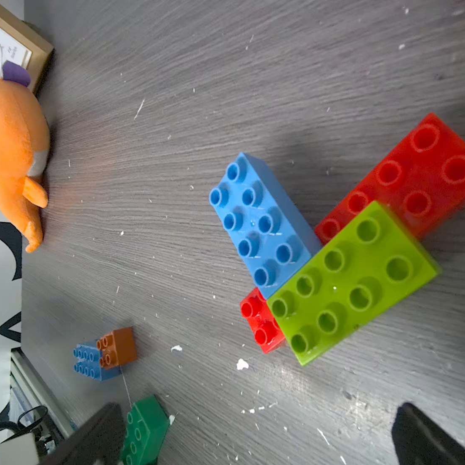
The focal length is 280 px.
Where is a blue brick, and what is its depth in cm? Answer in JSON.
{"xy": [274, 237], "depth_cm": 13.1}
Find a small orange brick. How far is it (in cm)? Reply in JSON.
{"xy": [116, 344], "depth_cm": 28.0}
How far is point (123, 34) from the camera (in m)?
0.30
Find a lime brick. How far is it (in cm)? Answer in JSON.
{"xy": [375, 264], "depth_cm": 10.1}
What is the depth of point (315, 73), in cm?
15.9
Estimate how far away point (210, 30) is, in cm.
21.5
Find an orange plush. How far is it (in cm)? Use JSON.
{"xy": [1, 125], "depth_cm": 37.6}
